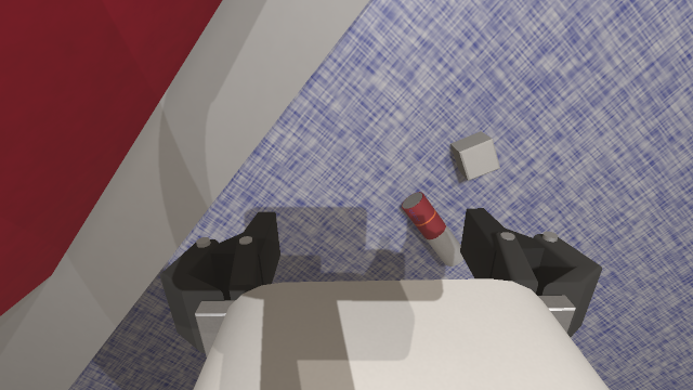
What's the camera's distance to the block @ <475, 155> in centimetres? Round it. Spell it out.
Twenty-five centimetres.

The battery @ <433, 229> and point <46, 159>: which of them is farther from the lens?
Point <46, 159>.

Estimate the distance between the camera and point <102, 294>. Give it in centimetres. Round it. Spell it out.
One hundred fifty centimetres.

Is the distance from the camera to point <491, 200> smaller than the distance from the camera to point <122, 342>?
Yes.

